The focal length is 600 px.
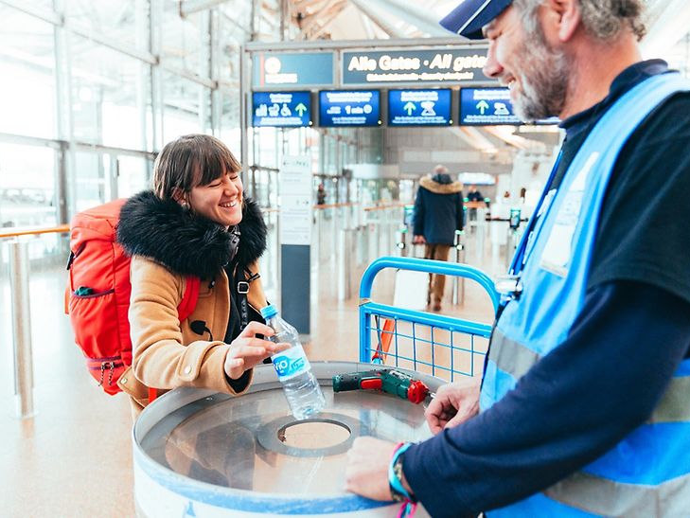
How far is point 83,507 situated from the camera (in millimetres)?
2628

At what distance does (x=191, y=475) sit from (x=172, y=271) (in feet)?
1.78

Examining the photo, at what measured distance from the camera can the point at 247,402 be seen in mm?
1564

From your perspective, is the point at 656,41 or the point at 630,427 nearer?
the point at 630,427

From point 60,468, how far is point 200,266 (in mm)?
2021

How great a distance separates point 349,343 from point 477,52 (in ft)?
9.36

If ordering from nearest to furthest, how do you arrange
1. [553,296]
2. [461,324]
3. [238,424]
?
[553,296] → [238,424] → [461,324]

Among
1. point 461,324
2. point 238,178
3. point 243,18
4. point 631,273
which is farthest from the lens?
point 243,18

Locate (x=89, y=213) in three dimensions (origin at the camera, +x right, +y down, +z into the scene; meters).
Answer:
(-0.74, -0.13, 1.75)

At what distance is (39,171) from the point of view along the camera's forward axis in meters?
8.87

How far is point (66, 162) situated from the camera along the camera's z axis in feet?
30.2

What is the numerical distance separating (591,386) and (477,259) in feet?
36.6

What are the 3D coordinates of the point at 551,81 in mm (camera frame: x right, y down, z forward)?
(314, -270, 912)

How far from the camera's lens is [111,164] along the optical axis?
1025 centimetres

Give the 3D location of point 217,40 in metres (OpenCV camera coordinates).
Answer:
(-2.87, -4.92, 13.63)

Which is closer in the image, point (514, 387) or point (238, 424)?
point (514, 387)

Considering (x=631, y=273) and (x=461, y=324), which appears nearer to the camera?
(x=631, y=273)

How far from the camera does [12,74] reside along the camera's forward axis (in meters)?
8.32

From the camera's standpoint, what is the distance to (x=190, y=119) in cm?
1302

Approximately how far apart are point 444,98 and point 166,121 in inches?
259

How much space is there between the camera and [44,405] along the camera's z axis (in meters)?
3.79

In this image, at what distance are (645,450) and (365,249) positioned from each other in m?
9.04

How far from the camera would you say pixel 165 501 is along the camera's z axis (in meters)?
1.03
